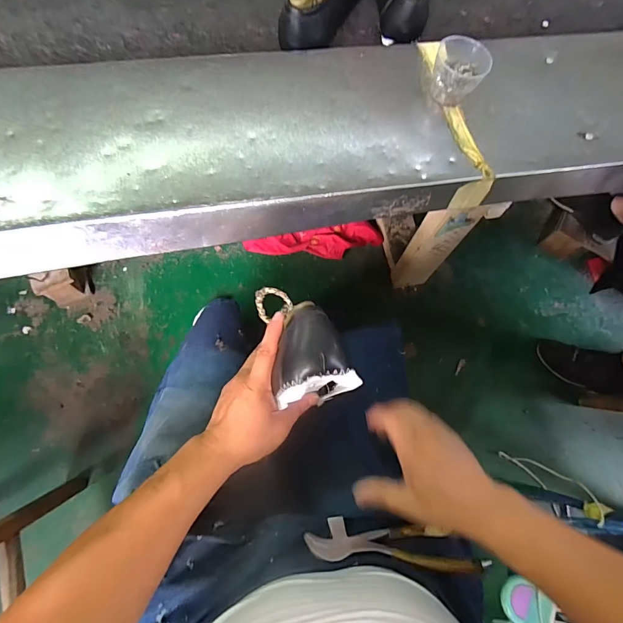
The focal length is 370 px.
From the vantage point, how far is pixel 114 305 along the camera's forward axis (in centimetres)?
106.9

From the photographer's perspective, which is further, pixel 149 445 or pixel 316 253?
pixel 316 253

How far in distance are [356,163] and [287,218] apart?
102 mm

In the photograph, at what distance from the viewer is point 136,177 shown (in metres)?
0.401

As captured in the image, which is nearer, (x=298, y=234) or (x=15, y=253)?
(x=15, y=253)

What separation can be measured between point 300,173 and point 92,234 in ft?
0.748

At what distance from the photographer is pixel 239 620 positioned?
32.7 centimetres

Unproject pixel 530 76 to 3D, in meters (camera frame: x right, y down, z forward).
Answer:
(0.293, -0.316, 0.484)

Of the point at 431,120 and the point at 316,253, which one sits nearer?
the point at 431,120

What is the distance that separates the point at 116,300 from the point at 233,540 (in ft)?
2.851

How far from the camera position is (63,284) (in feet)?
3.263

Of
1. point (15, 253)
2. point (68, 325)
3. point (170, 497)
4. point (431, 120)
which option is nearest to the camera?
point (170, 497)

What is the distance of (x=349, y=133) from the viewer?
431 millimetres

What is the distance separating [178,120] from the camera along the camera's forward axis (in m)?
0.423

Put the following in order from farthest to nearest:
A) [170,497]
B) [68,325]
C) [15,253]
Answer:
[68,325] → [15,253] → [170,497]

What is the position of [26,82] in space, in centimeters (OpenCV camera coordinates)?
(-32.5, -26.2, 42.3)

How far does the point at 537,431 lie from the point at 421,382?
0.331 metres

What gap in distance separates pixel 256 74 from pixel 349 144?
151mm

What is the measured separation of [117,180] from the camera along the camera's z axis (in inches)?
15.62

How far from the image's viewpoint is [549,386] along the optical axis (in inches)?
41.63

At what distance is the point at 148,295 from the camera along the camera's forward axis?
42.75 inches

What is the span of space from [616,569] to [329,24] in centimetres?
67.1

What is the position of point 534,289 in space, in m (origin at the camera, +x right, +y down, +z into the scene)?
(0.692, -0.072, 1.141)
